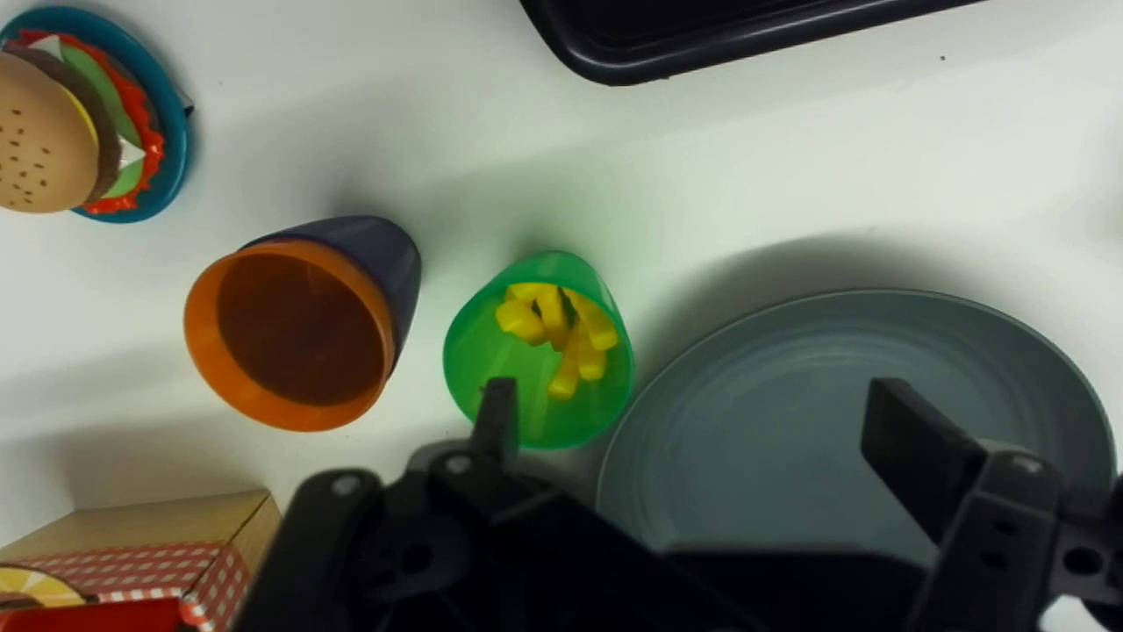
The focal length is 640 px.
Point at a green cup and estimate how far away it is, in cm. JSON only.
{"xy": [474, 355], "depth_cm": 28.0}
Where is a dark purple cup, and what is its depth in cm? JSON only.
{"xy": [384, 249], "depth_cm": 27.6}
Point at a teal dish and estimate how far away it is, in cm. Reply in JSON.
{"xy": [176, 158], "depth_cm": 30.5}
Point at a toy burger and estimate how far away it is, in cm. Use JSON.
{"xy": [53, 131], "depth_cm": 25.5}
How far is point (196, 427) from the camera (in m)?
0.385
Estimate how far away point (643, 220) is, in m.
0.311
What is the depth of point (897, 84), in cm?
27.8
